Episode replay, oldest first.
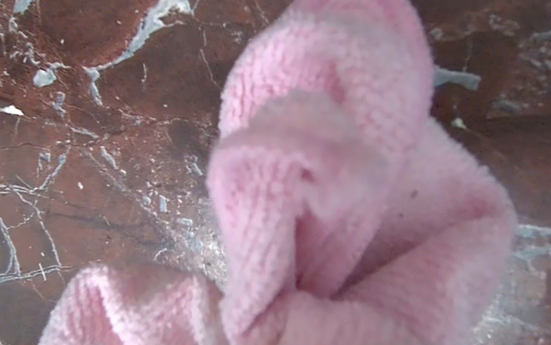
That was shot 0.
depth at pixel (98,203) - 7 inches
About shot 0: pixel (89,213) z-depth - 8 inches
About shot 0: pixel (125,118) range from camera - 7 inches
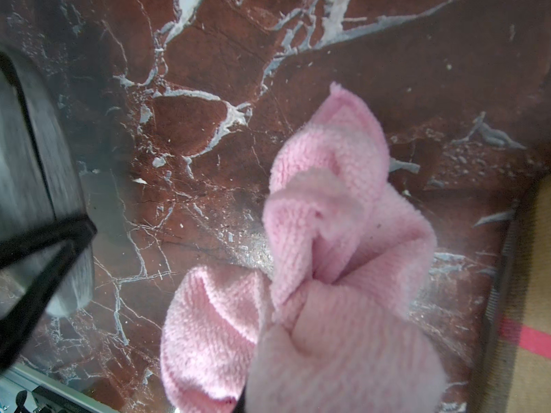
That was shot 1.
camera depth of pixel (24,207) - 5 inches
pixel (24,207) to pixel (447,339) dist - 9 inches
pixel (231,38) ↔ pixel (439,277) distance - 7 inches
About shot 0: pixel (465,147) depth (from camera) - 5 inches
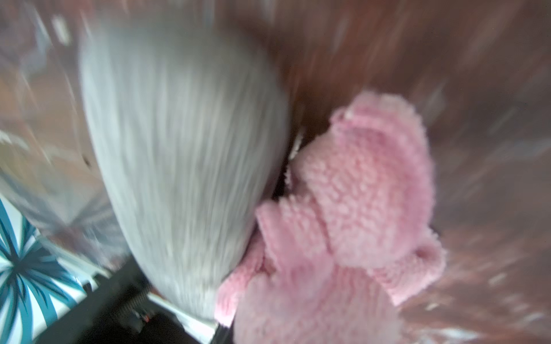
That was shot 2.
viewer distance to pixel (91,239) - 10 inches
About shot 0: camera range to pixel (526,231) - 5 inches
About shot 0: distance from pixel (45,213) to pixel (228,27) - 5 inches
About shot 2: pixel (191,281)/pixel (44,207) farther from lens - pixel (44,207)
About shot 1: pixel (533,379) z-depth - 3 inches
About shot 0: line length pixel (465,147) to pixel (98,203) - 6 inches
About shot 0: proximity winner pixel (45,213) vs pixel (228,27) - pixel (228,27)
